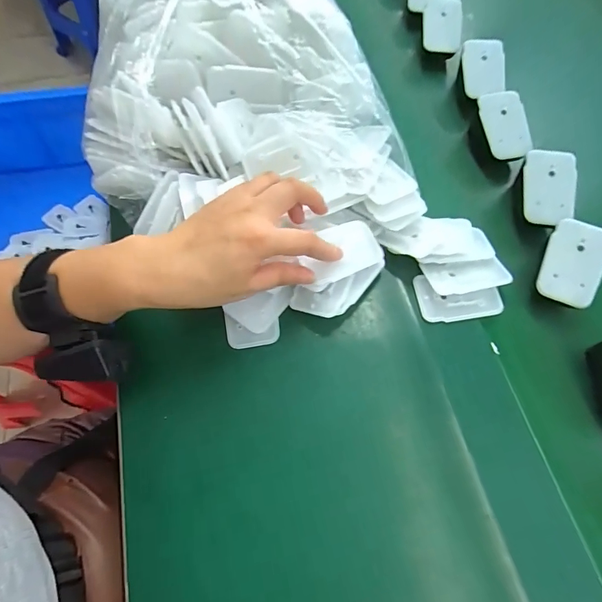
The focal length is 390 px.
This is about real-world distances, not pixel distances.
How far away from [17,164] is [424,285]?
28.07 inches

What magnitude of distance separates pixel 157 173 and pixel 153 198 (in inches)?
0.92

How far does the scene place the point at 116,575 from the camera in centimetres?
28.8

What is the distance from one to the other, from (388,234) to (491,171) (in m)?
0.157

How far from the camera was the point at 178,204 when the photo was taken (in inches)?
13.02

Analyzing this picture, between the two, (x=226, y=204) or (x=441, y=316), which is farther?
(x=441, y=316)

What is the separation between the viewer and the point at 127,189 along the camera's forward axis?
0.342 meters

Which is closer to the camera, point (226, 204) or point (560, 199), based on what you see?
point (226, 204)

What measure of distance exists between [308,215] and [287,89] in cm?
11.4

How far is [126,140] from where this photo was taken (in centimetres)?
33.3

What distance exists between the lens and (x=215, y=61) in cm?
33.3

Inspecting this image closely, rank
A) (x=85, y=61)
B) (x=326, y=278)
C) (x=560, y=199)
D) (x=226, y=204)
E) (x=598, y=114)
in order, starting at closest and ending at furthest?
1. (x=226, y=204)
2. (x=326, y=278)
3. (x=560, y=199)
4. (x=598, y=114)
5. (x=85, y=61)

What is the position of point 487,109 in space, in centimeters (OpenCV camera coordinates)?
(17.7, -18.2, 36.7)

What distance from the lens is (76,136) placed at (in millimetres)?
645

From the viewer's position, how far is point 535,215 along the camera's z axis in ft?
1.104

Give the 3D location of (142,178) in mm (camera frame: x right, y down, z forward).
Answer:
(-133, -102, 325)

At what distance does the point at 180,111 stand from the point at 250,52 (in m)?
0.077

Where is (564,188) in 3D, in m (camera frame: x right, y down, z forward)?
(0.228, -0.098, 0.336)

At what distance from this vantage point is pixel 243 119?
1.136 ft

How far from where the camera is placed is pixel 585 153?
708mm

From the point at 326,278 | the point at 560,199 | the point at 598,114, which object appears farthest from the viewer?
the point at 598,114

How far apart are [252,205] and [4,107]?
1.887 feet
